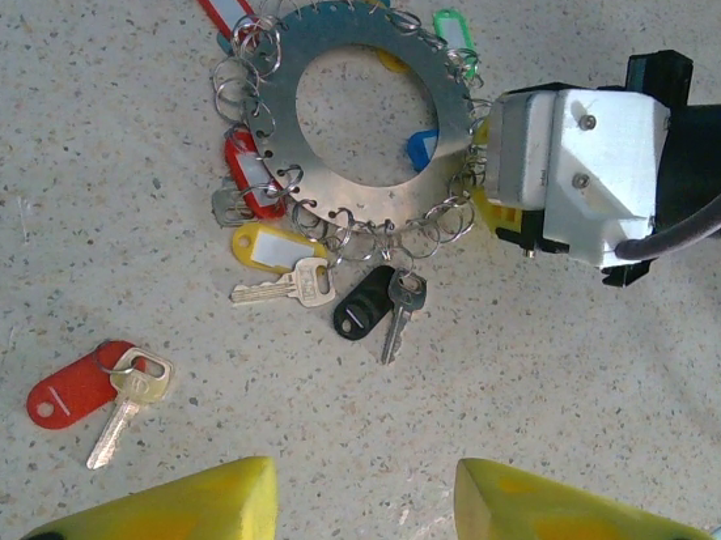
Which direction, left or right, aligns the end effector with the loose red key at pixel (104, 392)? The answer is left.
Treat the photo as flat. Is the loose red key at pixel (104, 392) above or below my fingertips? The loose red key at pixel (104, 392) appears above the fingertips in the photo.
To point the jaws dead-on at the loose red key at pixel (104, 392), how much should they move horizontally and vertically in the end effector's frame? You'd move 112 mm left and 63 mm down.
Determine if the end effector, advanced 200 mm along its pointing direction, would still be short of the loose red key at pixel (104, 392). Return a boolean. false
